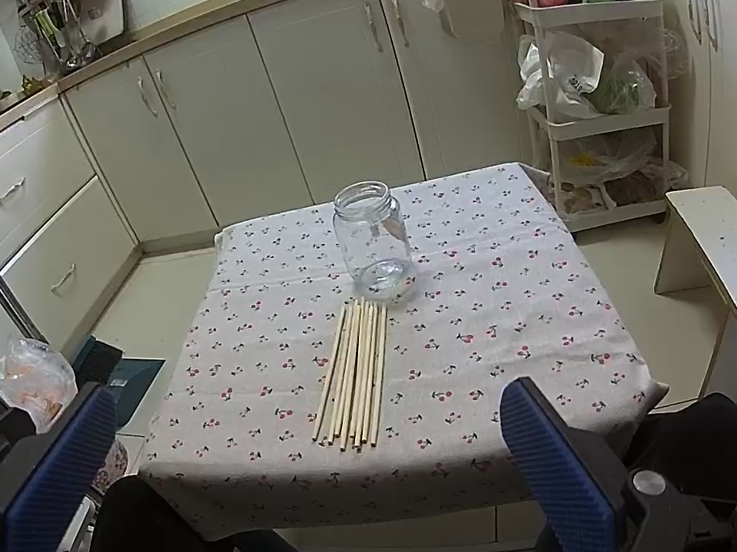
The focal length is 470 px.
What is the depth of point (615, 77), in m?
0.88
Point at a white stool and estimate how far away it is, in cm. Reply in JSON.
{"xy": [712, 245], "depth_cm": 61.9}
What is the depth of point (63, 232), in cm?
142.2
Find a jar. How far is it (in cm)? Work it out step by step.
Position in the image: (371, 231)
Endpoints: (340, 249), (405, 233)
Size in the image = sqrt((405 - 340)^2 + (249 - 233)^2) = 67 px
Physical size: about 7.9 cm
Distance from the camera = focal length * physical size / size in the image = 470 * 7.9 / 67 = 55.4 cm
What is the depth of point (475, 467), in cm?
35.3
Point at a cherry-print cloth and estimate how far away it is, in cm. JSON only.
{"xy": [503, 300], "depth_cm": 49.2}
